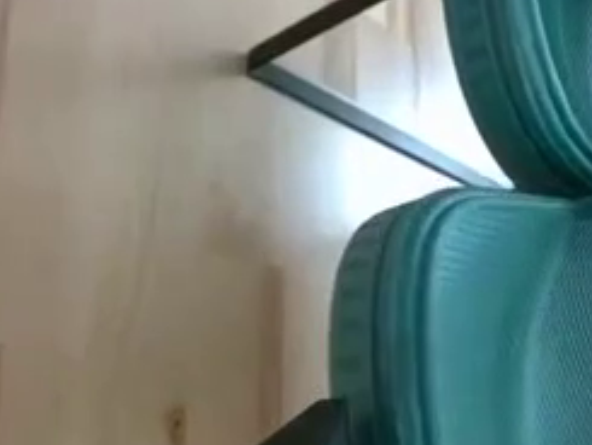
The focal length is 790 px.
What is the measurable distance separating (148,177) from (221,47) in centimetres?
7.4

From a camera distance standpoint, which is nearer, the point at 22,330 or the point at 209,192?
the point at 22,330

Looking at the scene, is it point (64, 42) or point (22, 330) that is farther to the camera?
point (64, 42)

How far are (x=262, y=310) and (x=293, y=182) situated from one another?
6.3 cm

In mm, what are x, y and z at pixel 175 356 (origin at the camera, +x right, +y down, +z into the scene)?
(-42, 49, 294)

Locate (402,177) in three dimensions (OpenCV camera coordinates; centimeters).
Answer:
(5.6, -2.3, 41.2)

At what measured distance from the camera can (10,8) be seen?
0.951 ft

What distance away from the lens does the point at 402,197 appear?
16.05 inches

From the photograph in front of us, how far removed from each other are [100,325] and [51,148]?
0.061m

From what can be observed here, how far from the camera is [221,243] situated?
32.2 cm

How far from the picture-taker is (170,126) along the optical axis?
320mm

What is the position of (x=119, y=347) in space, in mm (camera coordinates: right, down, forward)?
(-59, 43, 281)

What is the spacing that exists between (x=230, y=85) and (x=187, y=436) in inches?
5.77

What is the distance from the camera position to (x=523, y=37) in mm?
156

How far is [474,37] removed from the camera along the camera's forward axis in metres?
0.161

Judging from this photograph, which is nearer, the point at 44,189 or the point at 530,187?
the point at 530,187

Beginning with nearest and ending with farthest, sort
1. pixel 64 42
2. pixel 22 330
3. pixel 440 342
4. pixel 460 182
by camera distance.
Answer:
pixel 440 342 < pixel 22 330 < pixel 64 42 < pixel 460 182

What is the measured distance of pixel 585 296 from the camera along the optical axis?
0.461ft

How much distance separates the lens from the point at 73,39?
11.89 inches

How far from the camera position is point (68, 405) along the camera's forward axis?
0.264m

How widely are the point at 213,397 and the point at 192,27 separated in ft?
0.492

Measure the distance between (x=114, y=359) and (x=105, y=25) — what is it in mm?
123

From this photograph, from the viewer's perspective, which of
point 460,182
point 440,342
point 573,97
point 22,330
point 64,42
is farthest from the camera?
point 460,182
